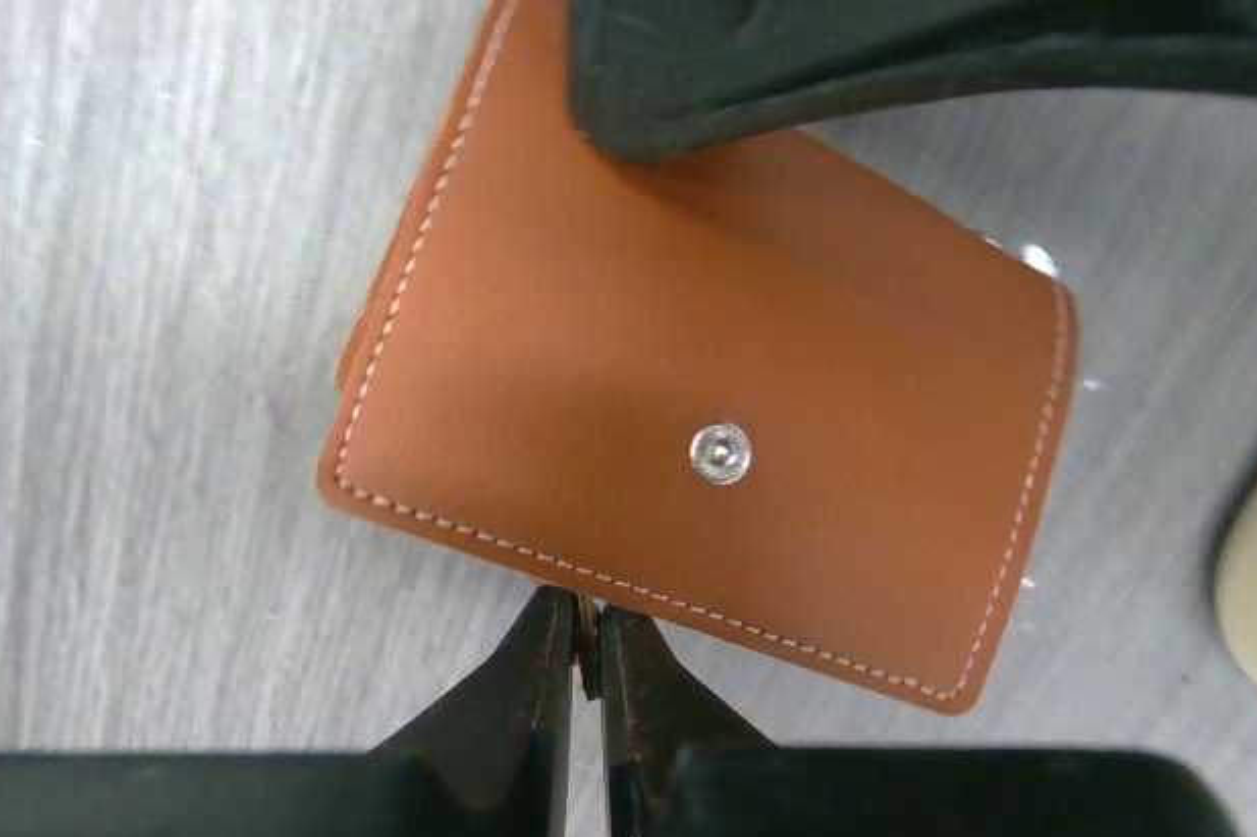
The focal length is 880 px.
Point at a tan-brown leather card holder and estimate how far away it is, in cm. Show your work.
Location: (614, 306)
Endpoints: (395, 236), (1051, 460)
Span in pixels = sqrt((1051 - 395)^2 + (460 - 236)^2) = 693 px
Real span: about 10.4 cm
Depth = focal length * real span / span in pixels = 880 * 10.4 / 693 = 13.2 cm
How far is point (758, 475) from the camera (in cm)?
12.7
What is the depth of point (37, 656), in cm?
17.3
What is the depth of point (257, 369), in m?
0.153
